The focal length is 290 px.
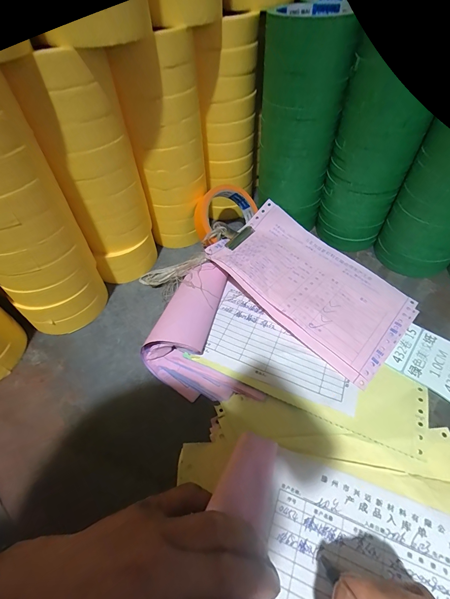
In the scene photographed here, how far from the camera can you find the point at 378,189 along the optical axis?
0.351 m

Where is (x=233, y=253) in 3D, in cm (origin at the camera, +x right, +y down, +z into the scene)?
(1.0, -5.9, 37.0)

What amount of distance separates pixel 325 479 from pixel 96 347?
26.6cm

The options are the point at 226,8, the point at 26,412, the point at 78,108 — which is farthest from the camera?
the point at 226,8

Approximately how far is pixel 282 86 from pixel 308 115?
4.1cm

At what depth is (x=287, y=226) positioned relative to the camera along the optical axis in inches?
16.36

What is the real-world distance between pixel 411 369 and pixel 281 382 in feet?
0.456

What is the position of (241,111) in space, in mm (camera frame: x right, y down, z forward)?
(21, -244, 374)

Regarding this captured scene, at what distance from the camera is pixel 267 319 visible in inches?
13.55

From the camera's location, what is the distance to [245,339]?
32.5 cm

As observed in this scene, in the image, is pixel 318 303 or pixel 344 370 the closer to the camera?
pixel 344 370

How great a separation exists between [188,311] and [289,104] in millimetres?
256

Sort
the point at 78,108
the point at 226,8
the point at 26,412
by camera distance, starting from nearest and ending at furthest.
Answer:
1. the point at 78,108
2. the point at 26,412
3. the point at 226,8

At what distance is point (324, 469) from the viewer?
0.241 metres

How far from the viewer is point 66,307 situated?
0.319m

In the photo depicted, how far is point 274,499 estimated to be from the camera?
22.7cm

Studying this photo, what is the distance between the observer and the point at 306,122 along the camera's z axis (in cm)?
32.9

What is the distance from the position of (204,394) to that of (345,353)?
0.156 m

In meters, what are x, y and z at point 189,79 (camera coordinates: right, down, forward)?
(-0.038, -0.238, 0.311)

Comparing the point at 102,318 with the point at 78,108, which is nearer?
the point at 78,108

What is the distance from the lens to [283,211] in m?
0.415

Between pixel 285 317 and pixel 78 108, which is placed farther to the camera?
pixel 285 317

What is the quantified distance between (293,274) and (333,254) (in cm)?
7.2
